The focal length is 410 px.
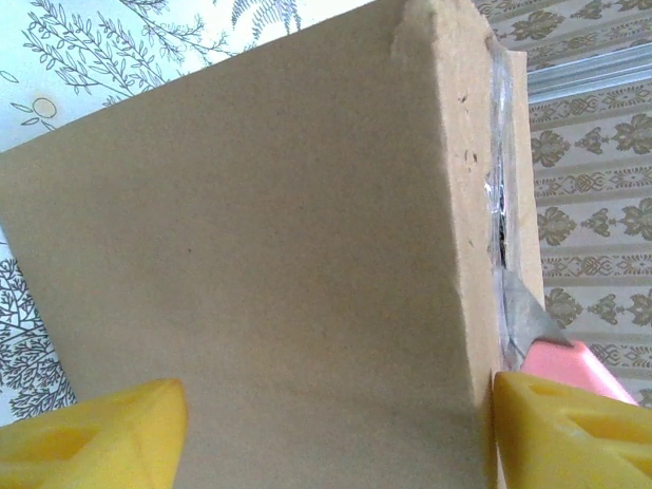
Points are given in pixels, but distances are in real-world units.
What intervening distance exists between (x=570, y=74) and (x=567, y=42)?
73 millimetres

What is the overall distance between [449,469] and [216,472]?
0.250 ft

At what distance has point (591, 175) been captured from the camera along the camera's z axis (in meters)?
0.69

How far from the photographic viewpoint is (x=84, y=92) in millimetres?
178

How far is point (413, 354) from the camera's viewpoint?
0.08 metres

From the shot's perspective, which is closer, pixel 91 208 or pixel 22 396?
pixel 91 208

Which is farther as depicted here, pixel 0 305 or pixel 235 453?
pixel 0 305

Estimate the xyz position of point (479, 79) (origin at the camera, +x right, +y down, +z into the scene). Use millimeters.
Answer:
(33, -35, 88)

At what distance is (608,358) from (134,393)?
2.476 ft

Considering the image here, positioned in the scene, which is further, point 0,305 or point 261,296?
point 0,305

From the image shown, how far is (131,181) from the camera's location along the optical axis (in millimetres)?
108

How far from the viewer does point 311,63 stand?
74 mm

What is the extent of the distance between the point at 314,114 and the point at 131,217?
0.06 m

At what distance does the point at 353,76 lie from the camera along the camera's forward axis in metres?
0.07

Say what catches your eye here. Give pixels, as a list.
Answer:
- blade (528, 323)

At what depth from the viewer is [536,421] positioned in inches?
2.81

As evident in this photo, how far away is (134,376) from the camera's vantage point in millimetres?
135

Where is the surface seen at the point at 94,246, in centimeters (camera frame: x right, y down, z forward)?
(-7.1, 0.1, 12.5)
